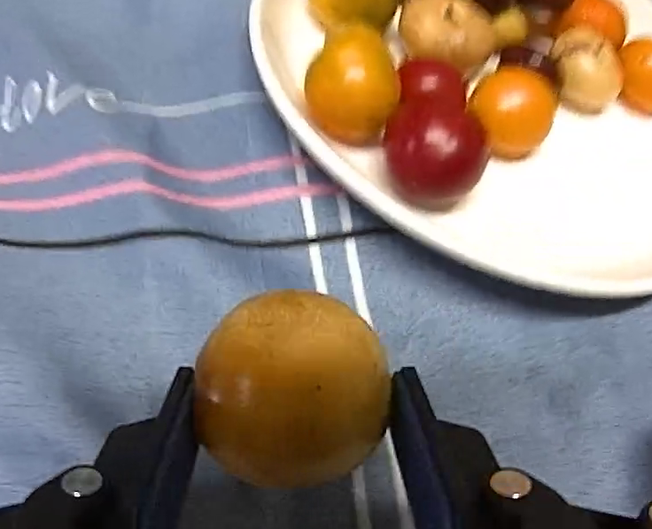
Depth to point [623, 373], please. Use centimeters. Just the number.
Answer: 18.7
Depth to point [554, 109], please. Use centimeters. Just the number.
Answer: 20.6
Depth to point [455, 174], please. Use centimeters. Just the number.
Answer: 18.0
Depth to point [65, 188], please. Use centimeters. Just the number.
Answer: 19.5
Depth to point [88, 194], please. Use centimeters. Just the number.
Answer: 19.5
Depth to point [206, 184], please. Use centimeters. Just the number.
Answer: 20.6
